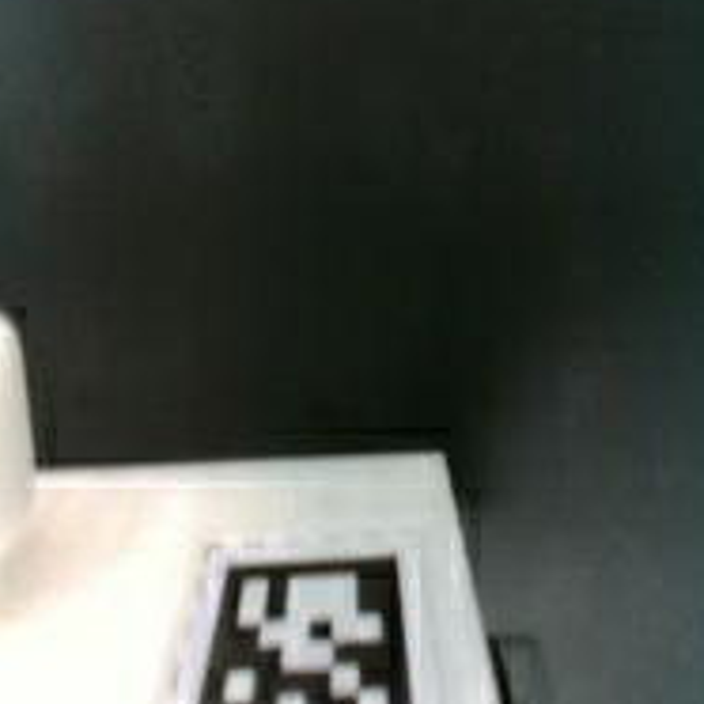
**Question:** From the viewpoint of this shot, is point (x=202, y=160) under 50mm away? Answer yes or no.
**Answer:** no

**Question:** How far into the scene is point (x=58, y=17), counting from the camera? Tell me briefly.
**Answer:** Estimated at 85mm.

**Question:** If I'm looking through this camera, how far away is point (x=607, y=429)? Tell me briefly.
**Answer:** Roughly 97mm.

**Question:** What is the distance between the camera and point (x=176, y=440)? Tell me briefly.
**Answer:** Approximately 95mm.

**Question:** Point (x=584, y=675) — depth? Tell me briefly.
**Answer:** Roughly 104mm.

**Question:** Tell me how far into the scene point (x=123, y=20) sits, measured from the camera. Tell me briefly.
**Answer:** Somewhere near 86mm.

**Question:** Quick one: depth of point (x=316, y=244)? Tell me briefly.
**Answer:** Around 91mm.

